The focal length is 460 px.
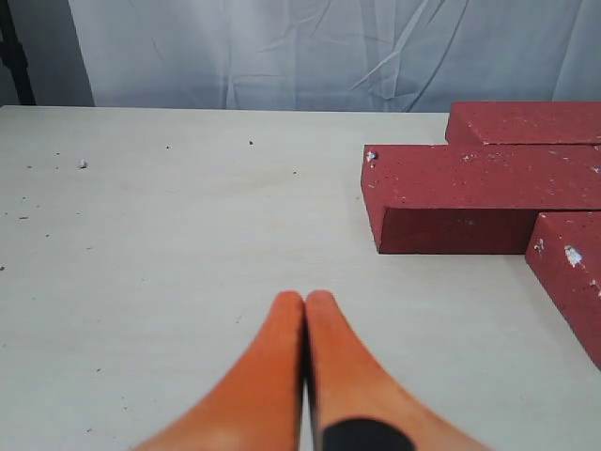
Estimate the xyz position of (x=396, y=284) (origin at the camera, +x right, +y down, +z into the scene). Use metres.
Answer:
(0.080, 0.065, 0.377)

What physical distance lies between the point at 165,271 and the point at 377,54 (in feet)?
1.511

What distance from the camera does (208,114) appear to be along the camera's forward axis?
65.8 centimetres

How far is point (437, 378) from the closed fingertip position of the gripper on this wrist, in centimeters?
22.0

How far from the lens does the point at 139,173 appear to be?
0.517 m

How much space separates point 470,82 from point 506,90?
0.059m

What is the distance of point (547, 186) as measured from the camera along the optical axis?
41.3cm

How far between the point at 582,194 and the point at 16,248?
1.621ft

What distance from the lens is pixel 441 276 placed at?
0.385 metres

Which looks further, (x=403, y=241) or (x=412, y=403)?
(x=403, y=241)

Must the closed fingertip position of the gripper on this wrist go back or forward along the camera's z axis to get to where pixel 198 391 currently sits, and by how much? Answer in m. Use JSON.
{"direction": "forward", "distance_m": 0.175}

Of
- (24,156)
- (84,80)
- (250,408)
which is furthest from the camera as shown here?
(84,80)

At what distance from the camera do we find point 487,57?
681mm

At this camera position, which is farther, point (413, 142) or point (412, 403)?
point (413, 142)

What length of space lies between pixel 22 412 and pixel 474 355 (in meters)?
0.291

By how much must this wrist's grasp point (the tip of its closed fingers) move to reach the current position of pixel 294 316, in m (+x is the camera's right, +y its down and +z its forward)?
(-0.003, -0.008, -0.019)

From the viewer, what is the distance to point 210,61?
690mm

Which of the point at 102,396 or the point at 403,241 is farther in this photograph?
the point at 403,241

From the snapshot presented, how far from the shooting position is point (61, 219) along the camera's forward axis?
445 millimetres

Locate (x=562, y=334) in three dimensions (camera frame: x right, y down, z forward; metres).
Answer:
(0.190, 0.093, 0.337)

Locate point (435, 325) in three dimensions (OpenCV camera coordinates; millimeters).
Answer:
(100, 89, 341)

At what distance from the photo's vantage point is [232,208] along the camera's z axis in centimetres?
46.4

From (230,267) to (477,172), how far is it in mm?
242

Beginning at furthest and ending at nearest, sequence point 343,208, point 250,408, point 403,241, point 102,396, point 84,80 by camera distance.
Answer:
point 84,80 → point 343,208 → point 403,241 → point 102,396 → point 250,408

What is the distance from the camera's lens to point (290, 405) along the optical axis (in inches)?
2.73

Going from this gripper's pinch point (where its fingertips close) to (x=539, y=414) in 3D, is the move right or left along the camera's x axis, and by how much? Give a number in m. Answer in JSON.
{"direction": "right", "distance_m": 0.145}

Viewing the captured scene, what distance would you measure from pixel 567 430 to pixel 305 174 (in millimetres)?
335
